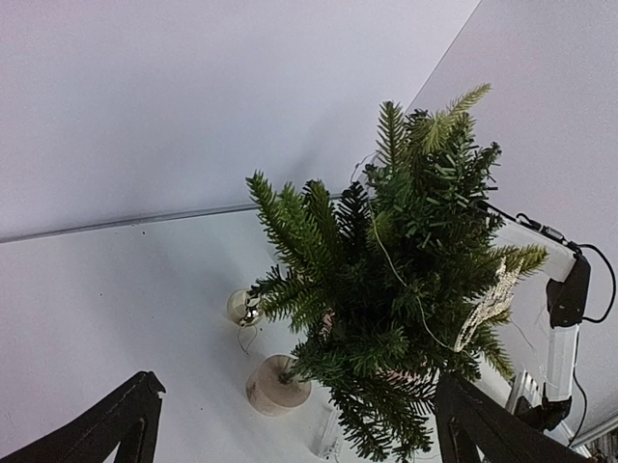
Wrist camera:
Which way would a fan aimed from the tree near (x=391, y=264) at the star ornament near (x=496, y=299) push the air, left or right as seen by the camera? right
Sweeping the star ornament near (x=496, y=299) farther from the tree near (x=391, y=264): fingers go on which side of the star ornament near (x=496, y=299), right or left, in the camera view? left
